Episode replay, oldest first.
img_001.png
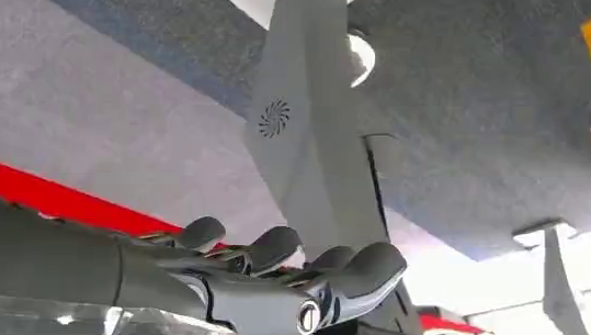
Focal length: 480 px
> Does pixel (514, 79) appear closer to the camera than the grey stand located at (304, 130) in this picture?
No.
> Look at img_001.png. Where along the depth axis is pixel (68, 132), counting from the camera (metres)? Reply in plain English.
1.77 m, roughly.
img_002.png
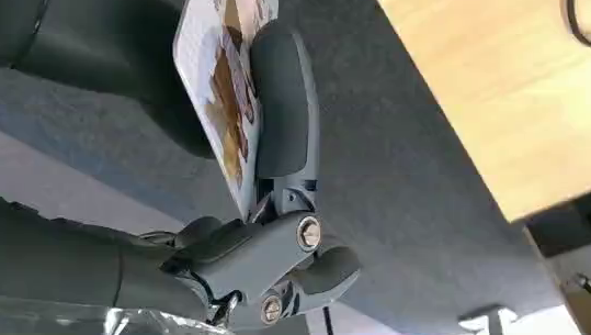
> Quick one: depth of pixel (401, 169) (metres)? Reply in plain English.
Depth: 1.75 m.
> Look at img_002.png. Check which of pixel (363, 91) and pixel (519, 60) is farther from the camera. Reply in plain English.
It would be pixel (363, 91).
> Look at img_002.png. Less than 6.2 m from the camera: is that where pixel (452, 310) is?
Yes.
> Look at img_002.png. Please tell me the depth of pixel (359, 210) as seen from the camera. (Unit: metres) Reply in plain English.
I'd estimate 1.95 m.
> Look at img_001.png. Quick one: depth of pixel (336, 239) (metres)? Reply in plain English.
That's 0.86 m.
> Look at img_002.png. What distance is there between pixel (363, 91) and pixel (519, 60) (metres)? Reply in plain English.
Close to 1.07 m.
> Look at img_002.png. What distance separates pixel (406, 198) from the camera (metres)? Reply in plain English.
I'd estimate 1.93 m.
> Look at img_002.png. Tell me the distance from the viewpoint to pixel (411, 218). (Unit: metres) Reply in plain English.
That's 2.06 m.
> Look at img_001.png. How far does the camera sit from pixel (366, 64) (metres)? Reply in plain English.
Estimated at 1.65 m.
